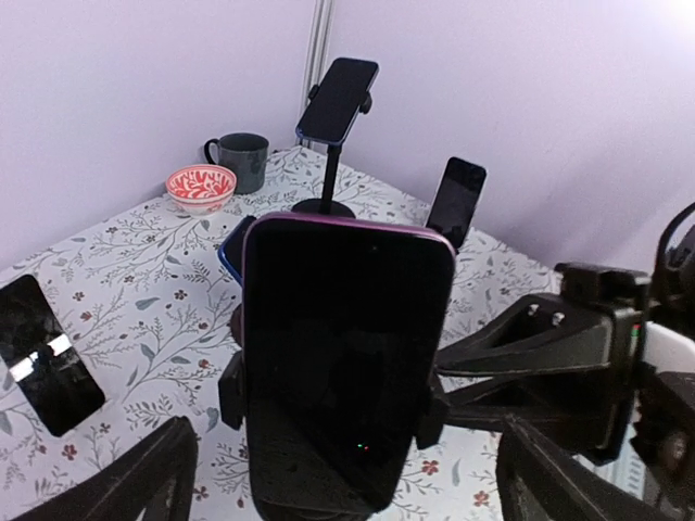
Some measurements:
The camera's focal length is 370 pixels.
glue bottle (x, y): can't see any glue bottle
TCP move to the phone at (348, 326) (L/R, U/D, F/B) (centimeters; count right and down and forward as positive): [0.1, -1.0, 4.3]
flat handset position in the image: (43, 364)
